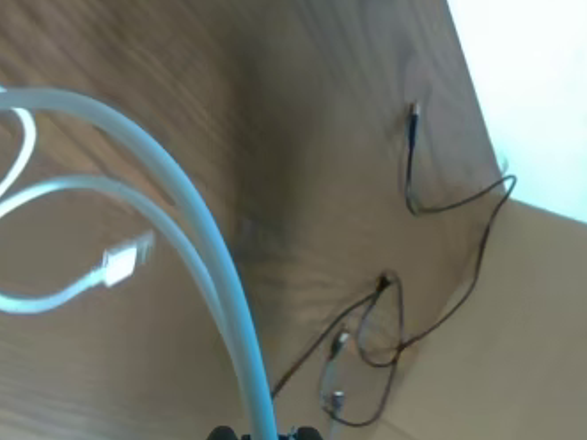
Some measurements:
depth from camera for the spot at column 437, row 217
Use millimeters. 779 mm.
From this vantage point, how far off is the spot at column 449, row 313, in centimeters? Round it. 93 cm.
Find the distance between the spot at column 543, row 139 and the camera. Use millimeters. 749 mm.
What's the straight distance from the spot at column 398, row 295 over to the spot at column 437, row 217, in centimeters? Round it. 12 cm.
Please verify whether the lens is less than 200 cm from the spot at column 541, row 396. Yes.
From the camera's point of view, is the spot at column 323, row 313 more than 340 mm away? Yes.
